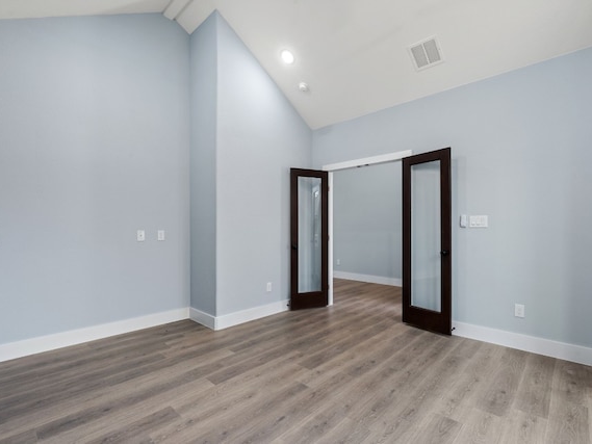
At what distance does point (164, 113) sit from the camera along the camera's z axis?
392 centimetres

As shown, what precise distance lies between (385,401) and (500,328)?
179 cm

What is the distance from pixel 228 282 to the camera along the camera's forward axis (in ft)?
12.4

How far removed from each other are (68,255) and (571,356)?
4948 mm

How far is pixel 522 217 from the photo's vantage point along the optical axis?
9.55ft

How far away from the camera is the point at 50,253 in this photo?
122 inches

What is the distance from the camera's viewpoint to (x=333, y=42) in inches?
139

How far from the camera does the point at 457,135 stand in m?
3.37

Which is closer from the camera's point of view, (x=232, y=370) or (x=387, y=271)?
(x=232, y=370)

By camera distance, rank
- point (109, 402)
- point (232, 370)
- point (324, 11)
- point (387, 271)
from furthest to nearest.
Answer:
point (387, 271) > point (324, 11) > point (232, 370) > point (109, 402)

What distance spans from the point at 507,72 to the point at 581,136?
0.96 metres

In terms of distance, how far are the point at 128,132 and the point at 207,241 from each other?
1.56 meters

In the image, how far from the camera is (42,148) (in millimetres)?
3067

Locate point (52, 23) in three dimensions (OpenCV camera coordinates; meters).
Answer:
(-2.42, -1.98, 3.13)

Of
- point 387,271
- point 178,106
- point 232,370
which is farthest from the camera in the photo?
point 387,271

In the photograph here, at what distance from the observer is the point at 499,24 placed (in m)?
2.72

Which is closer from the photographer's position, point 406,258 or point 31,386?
point 31,386

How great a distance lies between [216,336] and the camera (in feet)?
11.3

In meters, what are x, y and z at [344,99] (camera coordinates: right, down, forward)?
(0.69, -1.71, 4.17)

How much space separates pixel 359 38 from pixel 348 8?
326mm

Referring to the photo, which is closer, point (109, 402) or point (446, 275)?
point (109, 402)

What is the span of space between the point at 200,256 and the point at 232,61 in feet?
8.20

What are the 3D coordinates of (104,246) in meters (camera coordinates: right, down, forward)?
(-2.10, 0.28, 3.43)
